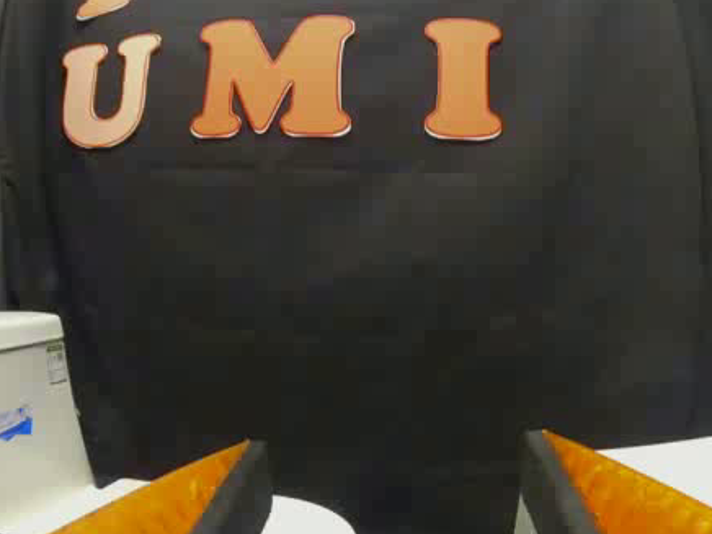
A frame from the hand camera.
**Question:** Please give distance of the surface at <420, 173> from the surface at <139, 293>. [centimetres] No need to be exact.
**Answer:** approx 77 cm

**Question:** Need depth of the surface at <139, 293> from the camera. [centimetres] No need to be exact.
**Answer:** 129 cm.

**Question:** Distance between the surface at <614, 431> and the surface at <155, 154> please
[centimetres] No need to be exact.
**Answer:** About 138 cm.

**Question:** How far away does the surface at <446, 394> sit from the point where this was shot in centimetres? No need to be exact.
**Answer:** 118 cm, roughly.

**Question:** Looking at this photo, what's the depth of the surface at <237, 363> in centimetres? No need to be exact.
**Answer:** It's 125 cm away.

